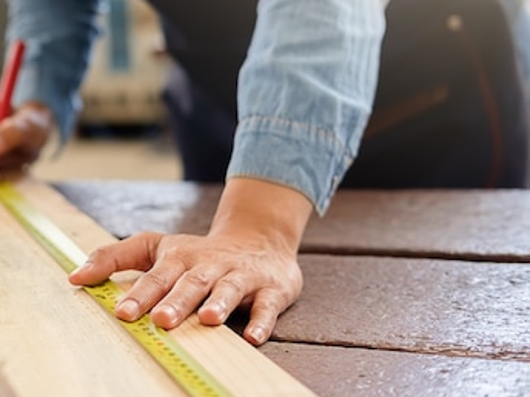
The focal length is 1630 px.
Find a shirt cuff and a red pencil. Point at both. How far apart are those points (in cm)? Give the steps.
Shirt cuff: pixel (290, 157), depth: about 127.1 cm
Red pencil: pixel (2, 106), depth: about 167.1 cm
Offset across the image: about 24.1 cm
Depth offset = 167.1 - 127.1 = 40.0 cm
Straight-line distance = sqrt(offset across the image^2 + depth offset^2) = sqrt(24.1^2 + 40.0^2) = 46.7 cm
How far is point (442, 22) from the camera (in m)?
1.676
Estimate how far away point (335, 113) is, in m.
1.288
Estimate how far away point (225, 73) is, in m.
1.773
